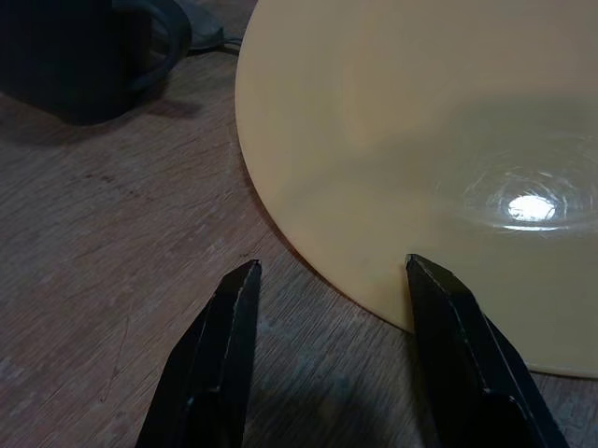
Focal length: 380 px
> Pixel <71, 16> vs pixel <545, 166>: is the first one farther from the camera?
yep
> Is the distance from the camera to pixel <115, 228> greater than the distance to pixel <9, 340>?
yep
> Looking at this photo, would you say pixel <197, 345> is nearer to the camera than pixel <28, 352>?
yep
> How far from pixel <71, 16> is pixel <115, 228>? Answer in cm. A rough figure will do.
8 cm
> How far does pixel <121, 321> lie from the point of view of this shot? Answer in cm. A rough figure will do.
12 cm
